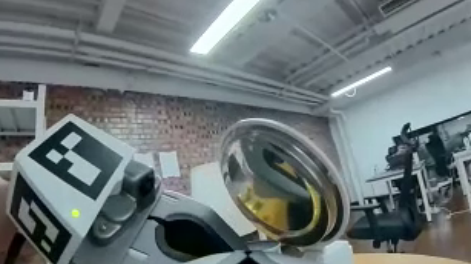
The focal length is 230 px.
Is the breadth of the lid at (x=278, y=178) smaller than 200 mm?
=> yep
